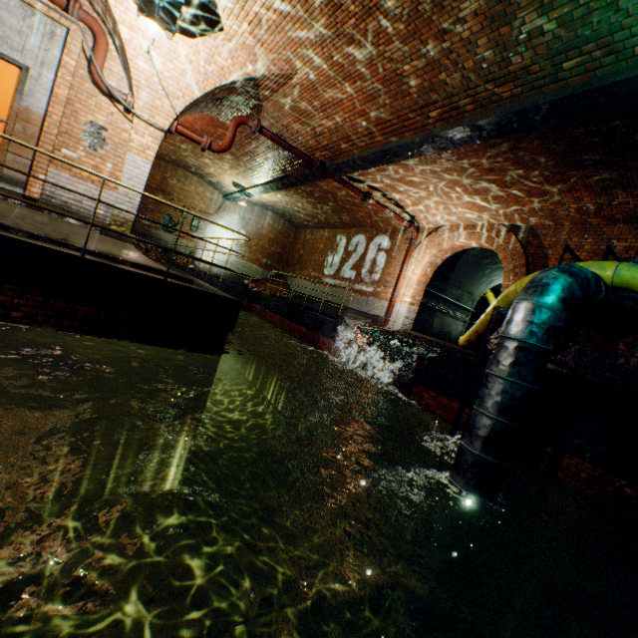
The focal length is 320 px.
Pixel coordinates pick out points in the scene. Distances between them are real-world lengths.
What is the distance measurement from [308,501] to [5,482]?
6495 mm

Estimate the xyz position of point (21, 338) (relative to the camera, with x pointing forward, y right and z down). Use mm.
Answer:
(4918, -4588, 300)

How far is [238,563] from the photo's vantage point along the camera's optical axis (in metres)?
6.36

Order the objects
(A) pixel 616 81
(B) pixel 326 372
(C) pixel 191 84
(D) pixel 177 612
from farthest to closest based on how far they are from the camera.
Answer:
(B) pixel 326 372 → (C) pixel 191 84 → (D) pixel 177 612 → (A) pixel 616 81

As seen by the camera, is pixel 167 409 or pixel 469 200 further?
pixel 469 200

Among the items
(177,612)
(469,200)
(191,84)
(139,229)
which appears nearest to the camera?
(177,612)

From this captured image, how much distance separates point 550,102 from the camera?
464 cm

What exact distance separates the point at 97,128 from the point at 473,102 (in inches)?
286

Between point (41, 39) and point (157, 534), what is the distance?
943cm

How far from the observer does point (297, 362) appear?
1295 cm

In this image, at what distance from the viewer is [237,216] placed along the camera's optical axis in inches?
720

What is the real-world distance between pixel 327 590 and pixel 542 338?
21.3 ft

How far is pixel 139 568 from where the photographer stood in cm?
551

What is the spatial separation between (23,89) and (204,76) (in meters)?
3.23

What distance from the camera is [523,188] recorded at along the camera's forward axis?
797 centimetres

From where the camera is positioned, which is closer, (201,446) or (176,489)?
(176,489)

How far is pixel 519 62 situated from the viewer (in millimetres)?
4496

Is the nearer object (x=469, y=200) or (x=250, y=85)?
(x=250, y=85)

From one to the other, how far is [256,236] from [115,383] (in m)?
14.7

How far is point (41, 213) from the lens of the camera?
6211 millimetres

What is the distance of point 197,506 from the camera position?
22.7 feet

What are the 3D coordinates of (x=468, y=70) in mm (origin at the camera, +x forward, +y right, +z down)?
(4949, 2312, -3859)

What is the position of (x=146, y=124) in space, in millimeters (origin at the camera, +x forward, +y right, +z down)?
(6766, -3668, -4133)
